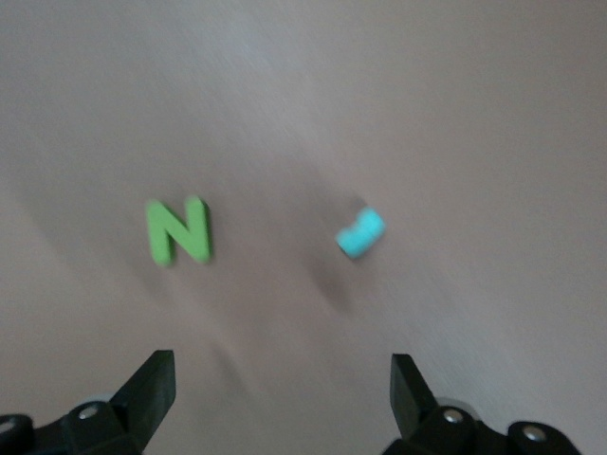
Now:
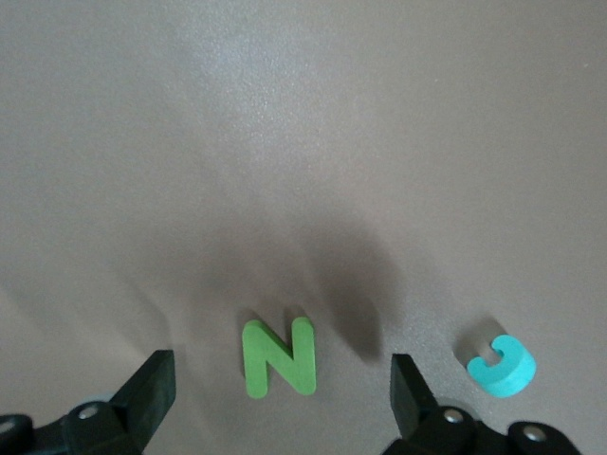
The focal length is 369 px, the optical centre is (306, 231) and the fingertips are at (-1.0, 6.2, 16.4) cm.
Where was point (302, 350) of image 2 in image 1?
[195, 223]
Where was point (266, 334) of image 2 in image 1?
[165, 209]
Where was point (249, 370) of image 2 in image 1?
[152, 238]
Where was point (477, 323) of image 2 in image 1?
[347, 202]
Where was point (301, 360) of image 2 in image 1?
[195, 232]
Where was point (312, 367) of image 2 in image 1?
[204, 237]
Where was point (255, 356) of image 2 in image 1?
[156, 226]
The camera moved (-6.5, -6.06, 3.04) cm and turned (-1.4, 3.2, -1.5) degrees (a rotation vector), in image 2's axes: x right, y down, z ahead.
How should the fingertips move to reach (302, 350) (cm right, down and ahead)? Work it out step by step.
Same point in image 1: (195, 223)
Lens distortion: small
Without the rotation = (195, 223) rotated by (1.4, -3.2, 1.5) degrees = (172, 211)
Shift in y = 211 - 350 = -139 px
Pixels from centre = 211 - 231 = -20 px
Depth = (focal length · move down - pixels from centre · move ahead) / shift = (369 · (-6.06) - (-20) · 3.04) / (-139) = (-2236.14 - (-60.8)) / (-139) = -2175.34 / (-139) = 15.6 cm
Right of the camera = (x - centre x) · depth / focal length = (302 - 306) · 15.6 / 369 = -0.2 cm
Down from the camera = (y - centre y) · depth / focal length = (350 - 231) · 15.6 / 369 = 5.0 cm
From the fingertips = (right, down, depth) - fingertips = (-0.2, 5.0, 15.6) - (-1.0, 6.2, 16.4) = (0.8, -1.2, -0.8) cm
Would the fingertips close on that exact spot? maybe
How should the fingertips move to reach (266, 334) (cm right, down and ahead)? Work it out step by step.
Same point in image 1: (165, 209)
Lens distortion: small
Without the rotation = (165, 209) rotated by (1.4, -3.2, 1.5) degrees = (141, 195)
Shift in y = 195 - 334 = -139 px
Pixels from centre = 195 - 231 = -36 px
Depth = (focal length · move down - pixels from centre · move ahead) / shift = (369 · (-6.06) - (-36) · 3.04) / (-139) = (-2236.14 - (-109.44)) / (-139) = -2126.7 / (-139) = 15.3 cm
Right of the camera = (x - centre x) · depth / focal length = (266 - 306) · 15.3 / 369 = -1.7 cm
Down from the camera = (y - centre y) · depth / focal length = (334 - 231) · 15.3 / 369 = 4.3 cm
From the fingertips = (right, down, depth) - fingertips = (-1.7, 4.3, 15.3) - (-1.0, 6.2, 16.4) = (-0.7, -1.9, -1.1) cm
Would the fingertips close on that exact spot? no
